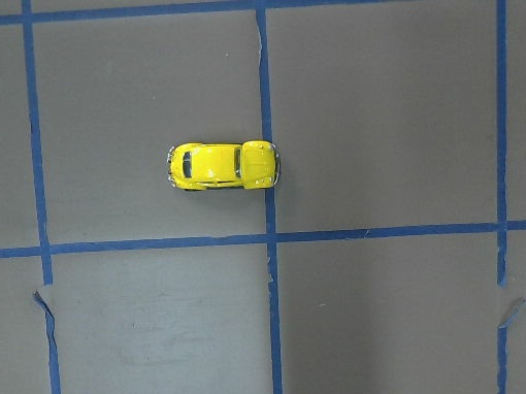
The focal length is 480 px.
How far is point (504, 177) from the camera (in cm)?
49.8
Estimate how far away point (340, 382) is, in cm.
51.8
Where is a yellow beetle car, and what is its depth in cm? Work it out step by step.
Pixel: (250, 165)
Edge pixels: (168, 167), (279, 163)
Apparent size = sqrt((279 - 168)**2 + (167 - 163)**2) = 111 px
True size ~ 11.1 cm
Depth = focal length * true size / apparent size = 480 * 11.1 / 111 = 48.0 cm
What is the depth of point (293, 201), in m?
0.50
